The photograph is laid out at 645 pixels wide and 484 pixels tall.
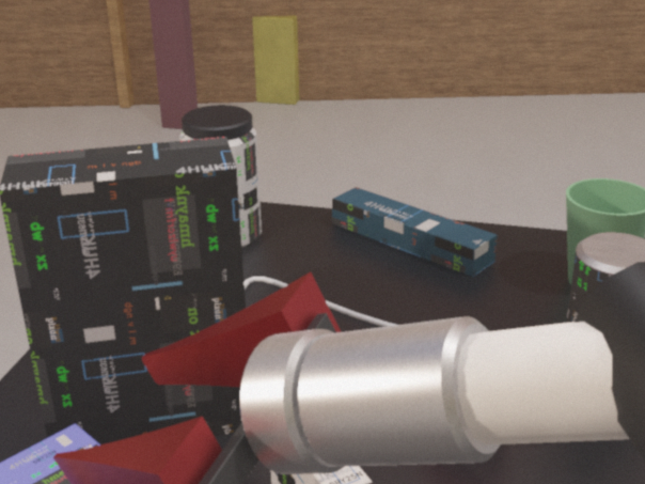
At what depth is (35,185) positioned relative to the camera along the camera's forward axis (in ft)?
1.883

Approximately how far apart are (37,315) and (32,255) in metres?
0.046

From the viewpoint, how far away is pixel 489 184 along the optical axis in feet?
8.958

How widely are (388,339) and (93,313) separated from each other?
34.4 cm

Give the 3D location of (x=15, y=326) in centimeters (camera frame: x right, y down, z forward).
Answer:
(-70.3, 19.3, 207.1)

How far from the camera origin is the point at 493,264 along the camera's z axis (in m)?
0.924

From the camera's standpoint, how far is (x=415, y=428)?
31.4cm

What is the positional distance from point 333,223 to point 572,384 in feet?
2.390

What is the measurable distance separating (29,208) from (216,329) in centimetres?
21.0

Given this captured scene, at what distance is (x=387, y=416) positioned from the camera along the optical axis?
31.9cm

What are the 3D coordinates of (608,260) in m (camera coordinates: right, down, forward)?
(0.216, 0.014, 0.678)

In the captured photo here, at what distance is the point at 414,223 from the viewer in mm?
937

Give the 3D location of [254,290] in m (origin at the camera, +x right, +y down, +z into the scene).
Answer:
(-0.067, 0.047, 0.886)

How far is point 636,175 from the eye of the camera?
109.07 inches

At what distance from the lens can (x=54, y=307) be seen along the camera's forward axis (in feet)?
2.017

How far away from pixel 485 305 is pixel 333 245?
190mm

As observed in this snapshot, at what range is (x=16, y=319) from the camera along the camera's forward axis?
6.874 ft

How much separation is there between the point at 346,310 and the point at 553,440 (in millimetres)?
539
